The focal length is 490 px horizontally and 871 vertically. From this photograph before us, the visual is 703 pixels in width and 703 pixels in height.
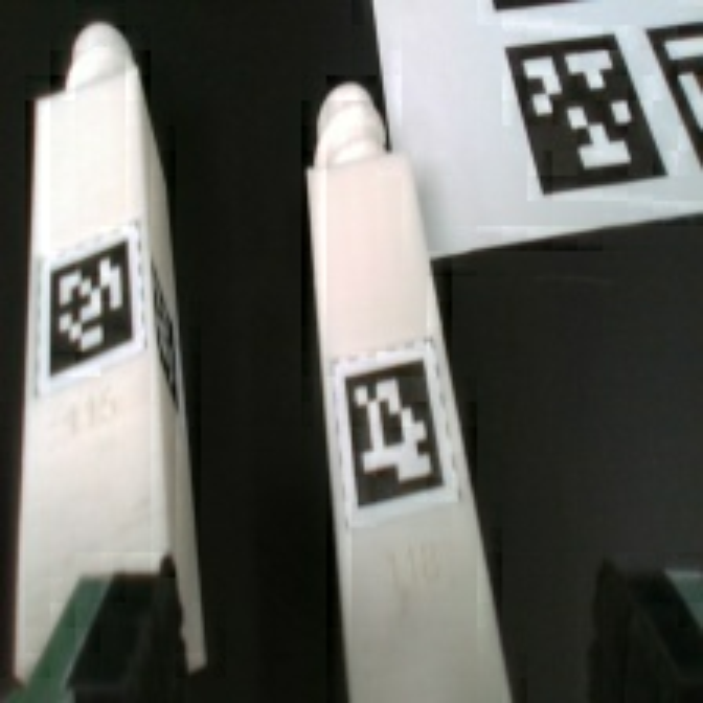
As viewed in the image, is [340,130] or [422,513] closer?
[422,513]

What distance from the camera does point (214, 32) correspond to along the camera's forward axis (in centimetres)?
20.9

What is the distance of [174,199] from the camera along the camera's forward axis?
178mm

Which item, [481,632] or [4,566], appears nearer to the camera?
[481,632]

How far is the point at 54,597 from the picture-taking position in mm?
100

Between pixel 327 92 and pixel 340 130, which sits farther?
pixel 327 92

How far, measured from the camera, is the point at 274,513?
0.455ft

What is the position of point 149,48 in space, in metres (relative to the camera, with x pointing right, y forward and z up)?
(-0.086, 0.206, 0.069)

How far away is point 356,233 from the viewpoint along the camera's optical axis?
0.436 ft

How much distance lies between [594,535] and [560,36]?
12.6cm

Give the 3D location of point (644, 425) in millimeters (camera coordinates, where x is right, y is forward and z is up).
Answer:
(85, 147, -13)

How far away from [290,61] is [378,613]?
0.145 metres

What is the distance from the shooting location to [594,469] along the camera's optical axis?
0.468 ft

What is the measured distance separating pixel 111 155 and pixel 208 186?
1.63 inches

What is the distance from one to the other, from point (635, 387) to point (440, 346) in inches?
2.82

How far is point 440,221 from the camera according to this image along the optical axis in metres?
0.174

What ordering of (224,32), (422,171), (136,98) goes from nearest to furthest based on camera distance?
(136,98)
(422,171)
(224,32)

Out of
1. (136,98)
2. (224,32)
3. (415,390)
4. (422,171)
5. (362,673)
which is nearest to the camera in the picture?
(362,673)

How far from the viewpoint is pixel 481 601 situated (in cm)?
10.0

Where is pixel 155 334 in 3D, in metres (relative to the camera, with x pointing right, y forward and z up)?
(-0.050, 0.124, 0.002)

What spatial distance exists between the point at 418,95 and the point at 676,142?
9.7 centimetres

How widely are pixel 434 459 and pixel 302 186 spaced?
3.60 inches

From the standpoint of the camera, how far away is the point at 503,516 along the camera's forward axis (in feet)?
0.453
